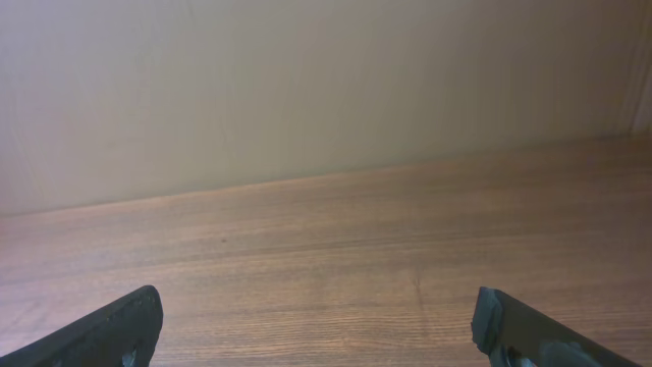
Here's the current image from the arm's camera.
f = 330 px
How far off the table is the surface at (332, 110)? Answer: 11.6 cm
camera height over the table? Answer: 25.9 cm
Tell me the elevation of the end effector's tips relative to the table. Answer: 18.7 cm
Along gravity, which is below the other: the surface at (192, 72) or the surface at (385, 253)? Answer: The surface at (385, 253)
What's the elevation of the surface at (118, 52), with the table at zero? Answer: 27.3 cm
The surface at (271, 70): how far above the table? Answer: 20.1 cm
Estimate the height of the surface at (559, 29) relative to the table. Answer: 18.9 cm
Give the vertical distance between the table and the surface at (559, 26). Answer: 19.3 cm
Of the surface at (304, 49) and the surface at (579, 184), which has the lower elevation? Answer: The surface at (579, 184)
